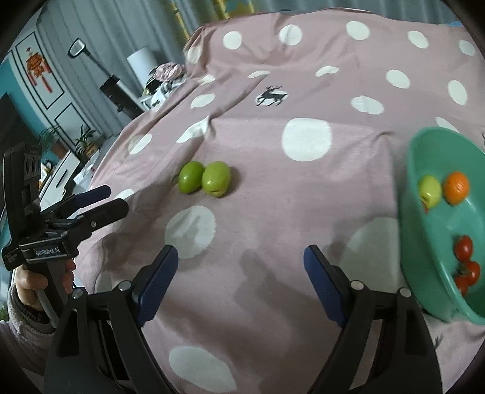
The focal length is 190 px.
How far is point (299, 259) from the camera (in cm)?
15.9
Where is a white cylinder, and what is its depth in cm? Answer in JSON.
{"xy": [142, 62], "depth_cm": 79.0}
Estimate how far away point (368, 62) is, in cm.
30.8
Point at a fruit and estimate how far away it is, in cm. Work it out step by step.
Pixel: (216, 178)
Edges: (203, 173), (229, 183)
Apparent size = sqrt((229 - 203)^2 + (183 - 173)^2) = 28 px
Actual size ≈ 3.4 cm
Depth = focal length * actual size / apparent size = 190 * 3.4 / 28 = 23.1 cm
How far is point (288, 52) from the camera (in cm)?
40.9
